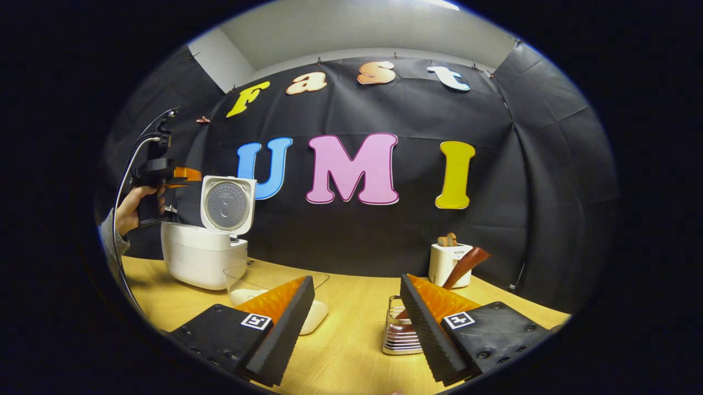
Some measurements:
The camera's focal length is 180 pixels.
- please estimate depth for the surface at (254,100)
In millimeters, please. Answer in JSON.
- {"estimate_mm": 753}
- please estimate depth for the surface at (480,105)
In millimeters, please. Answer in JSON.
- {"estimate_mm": 580}
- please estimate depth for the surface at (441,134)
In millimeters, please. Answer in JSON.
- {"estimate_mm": 618}
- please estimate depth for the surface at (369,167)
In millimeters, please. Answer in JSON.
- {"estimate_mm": 661}
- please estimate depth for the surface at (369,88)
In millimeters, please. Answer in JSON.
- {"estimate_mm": 684}
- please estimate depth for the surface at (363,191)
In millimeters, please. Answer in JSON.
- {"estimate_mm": 670}
